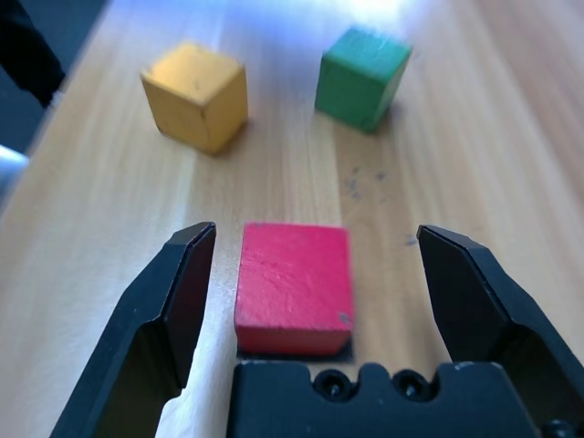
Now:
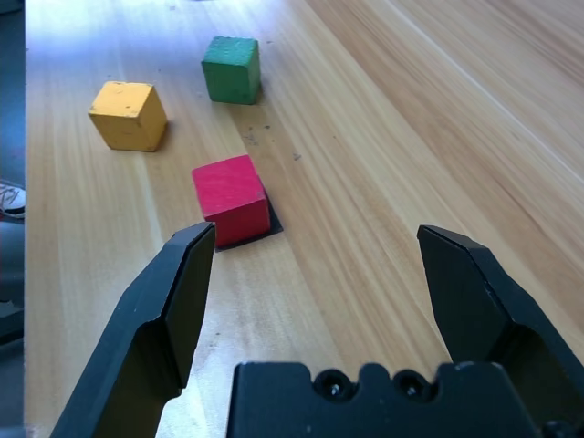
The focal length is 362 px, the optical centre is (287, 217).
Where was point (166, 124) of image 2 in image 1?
[243, 123]
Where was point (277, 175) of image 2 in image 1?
[373, 260]
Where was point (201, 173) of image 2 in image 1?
[258, 234]
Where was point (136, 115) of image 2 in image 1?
[203, 102]
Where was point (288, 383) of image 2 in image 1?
on the gripper
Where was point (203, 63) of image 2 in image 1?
[324, 60]
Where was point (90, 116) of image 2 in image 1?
[143, 82]
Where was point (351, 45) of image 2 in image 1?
[534, 96]
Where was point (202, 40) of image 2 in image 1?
[331, 29]
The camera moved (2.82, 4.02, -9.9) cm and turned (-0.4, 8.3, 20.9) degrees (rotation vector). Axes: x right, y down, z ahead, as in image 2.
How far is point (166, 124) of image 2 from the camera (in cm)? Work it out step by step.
In image 1: (243, 123)
Lens distortion: small
Corrected for the turn = (243, 123) rotated by (0.4, -8.3, -20.9) degrees = (157, 149)
Parallax in y = 149 - 124 = 25 px
Pixels from centre = 149 - 217 = -68 px
Depth = (focal length * move down - pixels from centre * move ahead) / parallax = (362 * 4.02 - (-68) * (-9.9)) / 25 = (1455.24 - 673.2) / 25 = 782.04 / 25 = 31.3 cm
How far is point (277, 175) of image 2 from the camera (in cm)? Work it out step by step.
In image 1: (373, 260)
Lens distortion: small
Corrected for the turn = (373, 260) rotated by (0.4, -8.3, -20.9) degrees = (329, 233)
Parallax in y = 233 - 175 = 58 px
Pixels from centre = 233 - 217 = 16 px
Depth = (focal length * move down - pixels from centre * move ahead) / parallax = (362 * 4.02 - 16 * (-9.9)) / 58 = (1455.24 - (-158.4)) / 58 = 1613.64 / 58 = 27.8 cm
